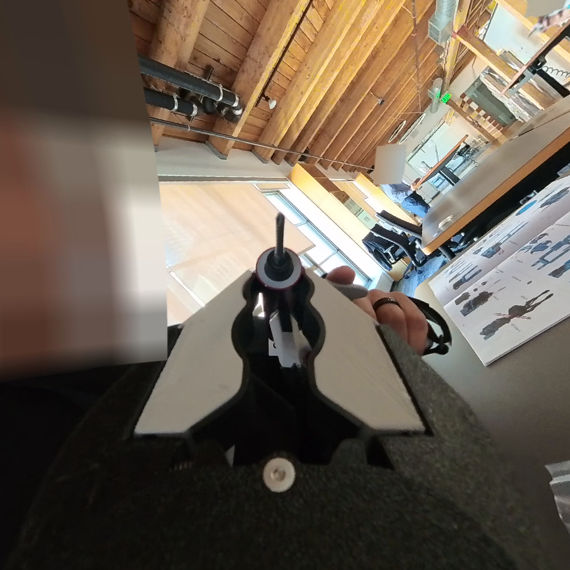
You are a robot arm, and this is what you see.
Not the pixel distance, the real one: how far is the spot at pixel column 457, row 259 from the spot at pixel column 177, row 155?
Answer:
approximately 336.6 centimeters
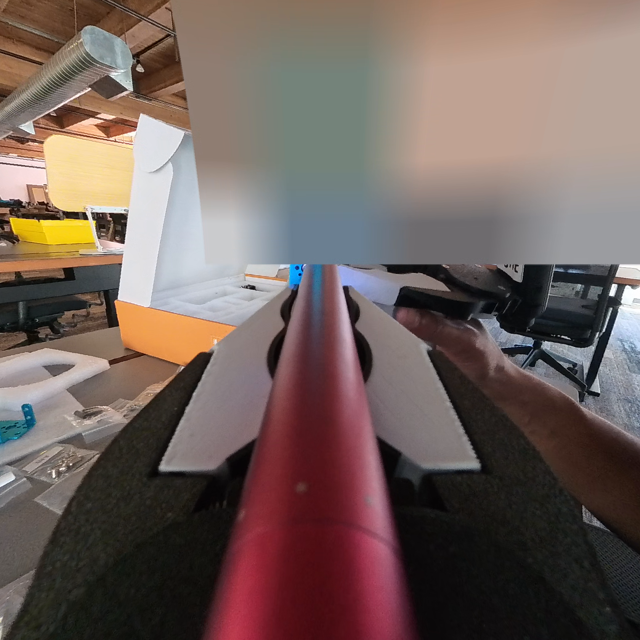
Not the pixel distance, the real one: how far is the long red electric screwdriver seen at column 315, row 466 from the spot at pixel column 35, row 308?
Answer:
approximately 223.2 centimeters
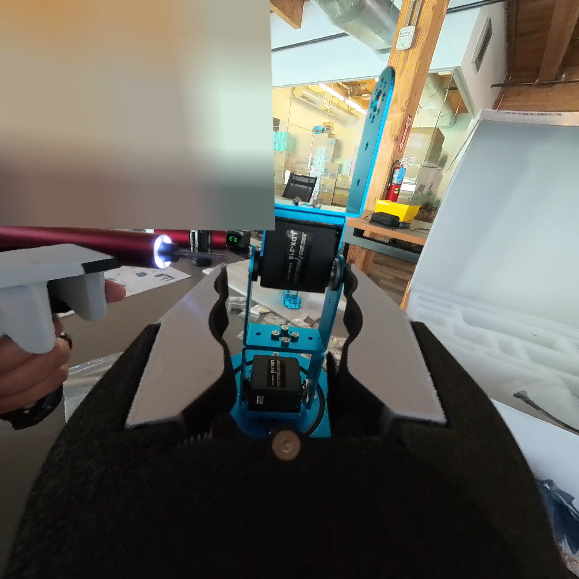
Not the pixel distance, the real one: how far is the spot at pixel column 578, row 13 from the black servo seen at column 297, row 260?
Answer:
approximately 562.1 centimeters
